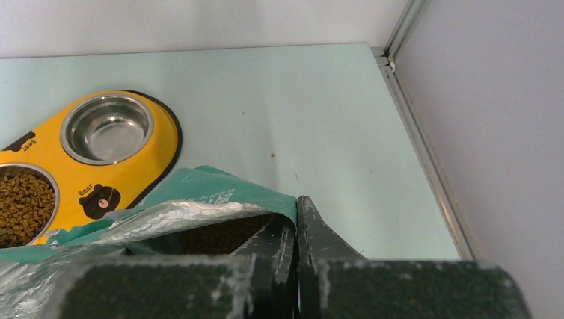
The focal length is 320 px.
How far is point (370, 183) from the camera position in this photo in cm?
57.5

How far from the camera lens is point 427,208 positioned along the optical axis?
22.18 inches

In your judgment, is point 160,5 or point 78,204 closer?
point 78,204

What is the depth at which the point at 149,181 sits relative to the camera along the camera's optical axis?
52.0 cm

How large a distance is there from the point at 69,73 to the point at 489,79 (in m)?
0.745

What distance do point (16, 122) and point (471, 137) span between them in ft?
2.588

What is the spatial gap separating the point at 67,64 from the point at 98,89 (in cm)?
8.5

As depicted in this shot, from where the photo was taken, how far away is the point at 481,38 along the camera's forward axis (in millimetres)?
525

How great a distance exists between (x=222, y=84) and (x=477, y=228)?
0.558m

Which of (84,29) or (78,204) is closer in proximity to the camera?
(78,204)

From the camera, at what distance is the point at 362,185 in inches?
22.49

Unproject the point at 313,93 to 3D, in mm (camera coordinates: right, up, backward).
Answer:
(64, 134, -658)

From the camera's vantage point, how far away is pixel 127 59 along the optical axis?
2.118ft

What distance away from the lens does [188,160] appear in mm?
557

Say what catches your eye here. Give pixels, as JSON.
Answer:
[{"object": "teal-and-white bag", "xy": [204, 191]}]

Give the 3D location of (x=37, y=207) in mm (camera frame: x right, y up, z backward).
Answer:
(-334, -66, -452)

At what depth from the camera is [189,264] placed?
35 mm

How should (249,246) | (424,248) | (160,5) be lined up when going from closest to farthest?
1. (249,246)
2. (424,248)
3. (160,5)
